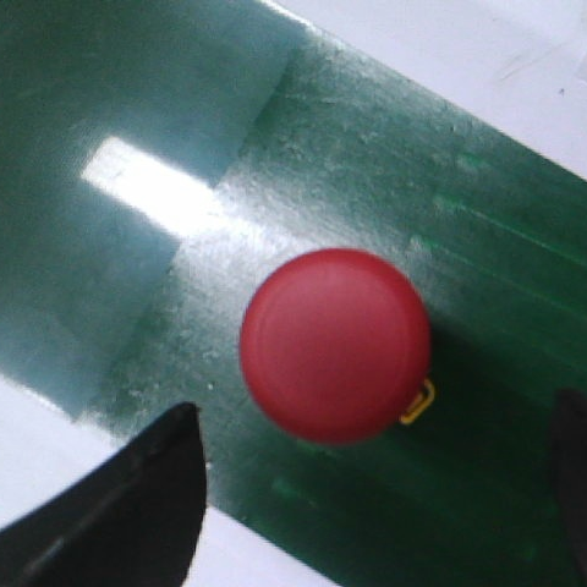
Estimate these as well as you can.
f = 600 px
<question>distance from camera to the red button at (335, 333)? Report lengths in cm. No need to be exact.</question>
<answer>I'd say 12cm.</answer>
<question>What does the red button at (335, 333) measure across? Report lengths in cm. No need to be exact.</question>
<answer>That'd be about 4cm.</answer>
